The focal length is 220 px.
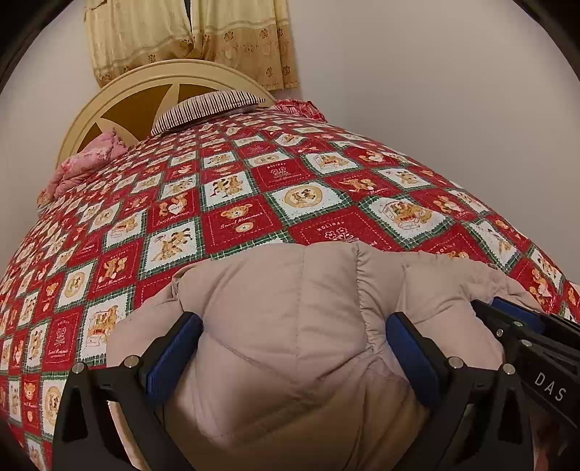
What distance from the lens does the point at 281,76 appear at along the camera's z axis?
4.110ft

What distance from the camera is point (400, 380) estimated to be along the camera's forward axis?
73mm

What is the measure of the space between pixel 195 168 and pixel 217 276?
44.3cm

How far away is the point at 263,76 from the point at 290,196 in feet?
4.899

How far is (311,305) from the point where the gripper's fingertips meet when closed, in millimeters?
44

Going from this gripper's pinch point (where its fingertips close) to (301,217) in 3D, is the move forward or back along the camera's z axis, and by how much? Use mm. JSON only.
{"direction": "forward", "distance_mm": 140}

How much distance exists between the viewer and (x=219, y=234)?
10.37 inches

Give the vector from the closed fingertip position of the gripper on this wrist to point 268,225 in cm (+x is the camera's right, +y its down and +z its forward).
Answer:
(-2.9, -6.3, 13.5)

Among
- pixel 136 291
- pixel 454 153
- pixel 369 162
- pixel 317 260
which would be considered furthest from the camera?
pixel 454 153

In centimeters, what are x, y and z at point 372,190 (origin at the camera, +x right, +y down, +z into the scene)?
(11.5, -8.5, 30.0)

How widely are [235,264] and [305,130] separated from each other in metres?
0.629

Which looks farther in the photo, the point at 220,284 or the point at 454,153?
the point at 454,153

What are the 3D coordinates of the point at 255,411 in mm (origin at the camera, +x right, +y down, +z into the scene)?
(-13, 58, 64)

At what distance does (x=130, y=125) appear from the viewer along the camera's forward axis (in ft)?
3.412

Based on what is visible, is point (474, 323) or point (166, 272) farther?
point (166, 272)

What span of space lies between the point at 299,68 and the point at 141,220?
1.690 meters

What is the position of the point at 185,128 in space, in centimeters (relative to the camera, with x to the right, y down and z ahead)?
(-58.3, -65.9, 98.9)

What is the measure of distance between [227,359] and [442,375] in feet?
0.267

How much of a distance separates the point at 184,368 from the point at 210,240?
0.636 feet

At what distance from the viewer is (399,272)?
116 millimetres

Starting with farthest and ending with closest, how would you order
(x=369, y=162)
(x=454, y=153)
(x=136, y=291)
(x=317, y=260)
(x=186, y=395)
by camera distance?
(x=454, y=153) > (x=369, y=162) > (x=136, y=291) > (x=317, y=260) > (x=186, y=395)

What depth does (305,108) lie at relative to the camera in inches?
49.44

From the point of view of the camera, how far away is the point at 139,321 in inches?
3.95

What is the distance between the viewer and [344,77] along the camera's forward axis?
1.398 metres

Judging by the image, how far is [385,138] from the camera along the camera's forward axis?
1.372 metres

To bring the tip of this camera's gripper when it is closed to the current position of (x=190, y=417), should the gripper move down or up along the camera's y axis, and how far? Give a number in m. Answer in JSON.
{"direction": "down", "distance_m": 0.032}
